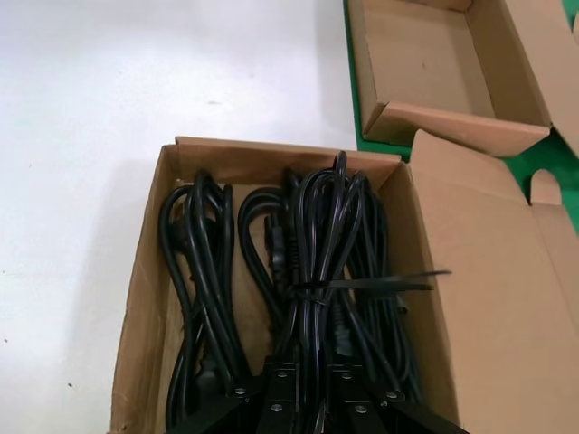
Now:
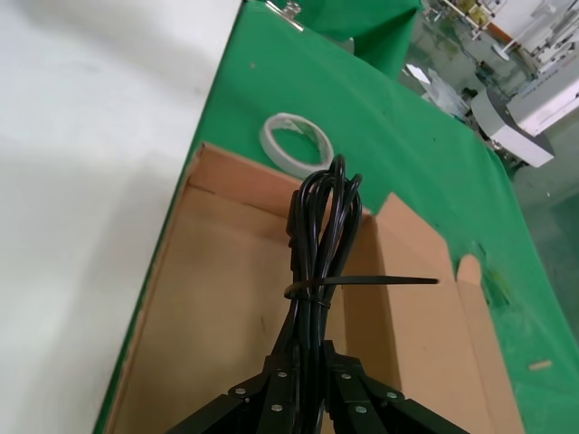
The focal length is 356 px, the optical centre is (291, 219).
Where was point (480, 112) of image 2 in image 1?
out of view
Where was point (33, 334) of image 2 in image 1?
[307, 71]
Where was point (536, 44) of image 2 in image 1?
out of view
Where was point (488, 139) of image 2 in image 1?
out of view
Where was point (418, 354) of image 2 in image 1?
[543, 61]
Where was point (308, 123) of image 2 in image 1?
out of view
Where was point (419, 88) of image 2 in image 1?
out of view
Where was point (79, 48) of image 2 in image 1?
out of view
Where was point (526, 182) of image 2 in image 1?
out of view
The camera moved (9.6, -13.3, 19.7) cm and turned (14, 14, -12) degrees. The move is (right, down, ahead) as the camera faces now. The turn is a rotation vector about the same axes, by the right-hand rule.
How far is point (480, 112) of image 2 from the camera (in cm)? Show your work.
Same point in image 1: out of view, so can't triangulate
Depth ≈ 272.9 cm
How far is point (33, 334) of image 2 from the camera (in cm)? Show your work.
Same point in image 1: (307, 71)
Lens distortion: small
With the camera's turn undone = (307, 71) rotated by (-14, -14, 12) degrees = (241, 161)
Disparity in x = 241 − 33 = 208 px
Pixels from centre = 241 − 291 = -50 px
Depth = (focal length × move right − pixels from centre × move ahead) / disparity = (356 × 9.6 − (-50) × 19.7) / 208 = (3417.6 − (-985)) / 208 = 4402.6 / 208 = 21.2 cm
